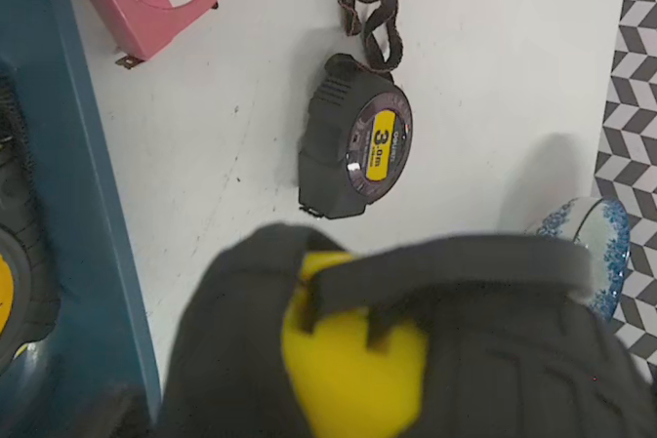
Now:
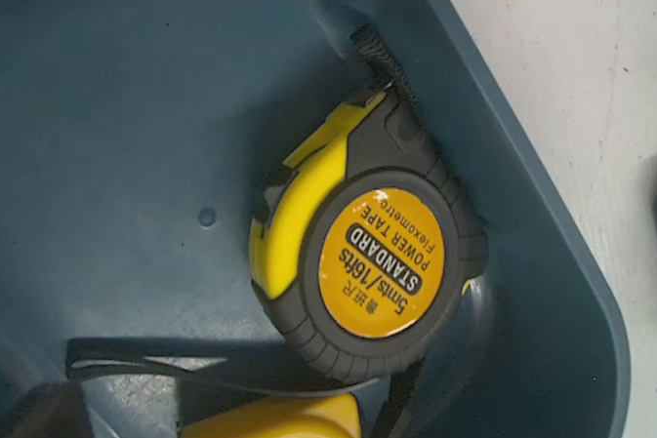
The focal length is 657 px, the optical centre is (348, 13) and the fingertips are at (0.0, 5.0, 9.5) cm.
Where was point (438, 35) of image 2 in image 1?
[69, 105]
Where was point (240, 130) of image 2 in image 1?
out of view
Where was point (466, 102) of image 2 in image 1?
[76, 174]
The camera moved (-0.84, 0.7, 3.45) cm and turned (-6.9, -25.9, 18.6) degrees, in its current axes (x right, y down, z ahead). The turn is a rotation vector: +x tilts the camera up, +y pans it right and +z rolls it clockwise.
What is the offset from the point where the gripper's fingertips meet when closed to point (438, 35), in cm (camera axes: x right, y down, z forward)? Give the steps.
Match in image 1: (69, 105)
Lens distortion: small, but non-square pixels can throw off triangulation
Depth by eye: about 17.7 cm
Right of the camera = (x - centre x) * depth / focal length = (438 - 348) * 17.7 / 657 = 2.4 cm
Down from the camera = (y - centre y) * depth / focal length = (35 - 13) * 17.7 / 657 = 0.6 cm
Offset = (right, down, depth) - fingertips = (2.4, 0.6, 17.7) - (0.0, 5.0, 9.5) = (2.4, -4.4, 8.2) cm
Would closing now pinch that exact spot? no
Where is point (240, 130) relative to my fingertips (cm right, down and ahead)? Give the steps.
Match in image 1: out of view, so can't triangulate
Depth by eye: about 22.0 cm
Right of the camera: about -3.6 cm
Down from the camera: about 3.7 cm
Offset = (right, down, depth) - fingertips = (-3.6, 3.7, 22.0) - (0.0, 5.0, 9.5) = (-3.6, -1.3, 12.5) cm
Would closing now pinch that exact spot? no
